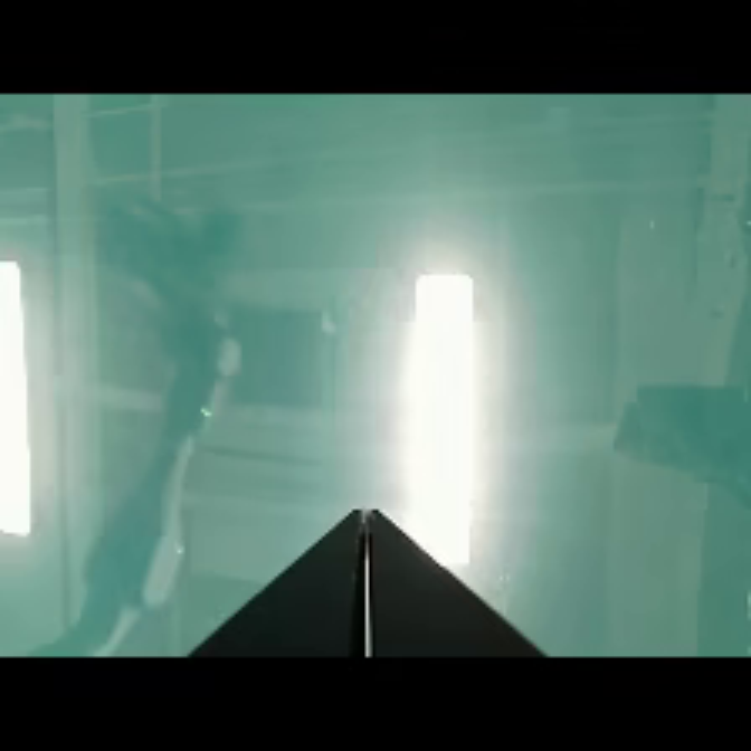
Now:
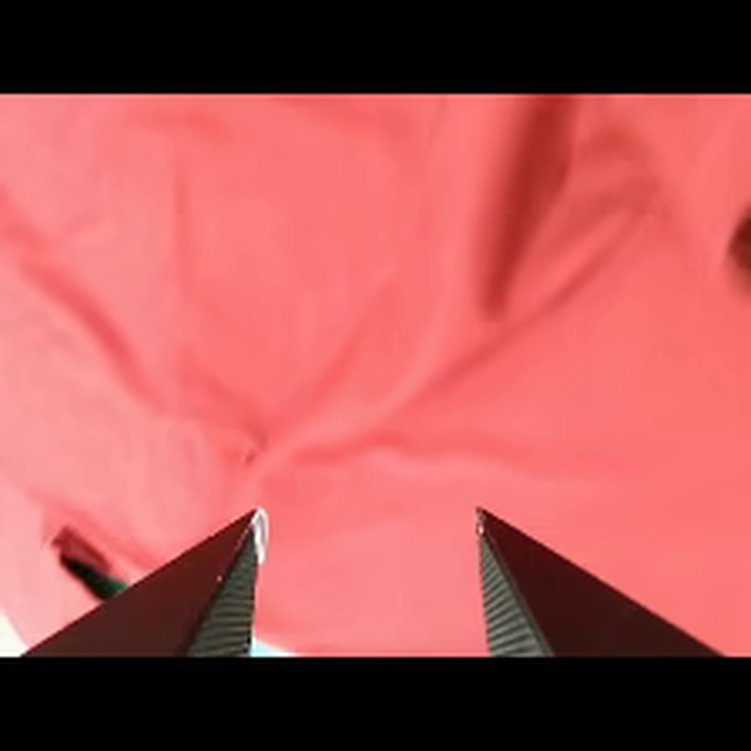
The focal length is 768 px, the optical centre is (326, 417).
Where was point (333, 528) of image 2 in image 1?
hidden
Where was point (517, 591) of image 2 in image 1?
on the gripper
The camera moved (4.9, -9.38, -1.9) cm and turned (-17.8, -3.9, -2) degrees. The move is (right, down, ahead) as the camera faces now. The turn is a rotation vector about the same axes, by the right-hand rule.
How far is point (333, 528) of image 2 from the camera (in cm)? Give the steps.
Match in image 1: hidden, so can't triangulate
Estimated depth ≈ 41.6 cm
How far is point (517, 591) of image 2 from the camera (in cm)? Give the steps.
Match in image 1: it moves with the camera, so can't triangulate
Estimated depth ≈ 14.5 cm
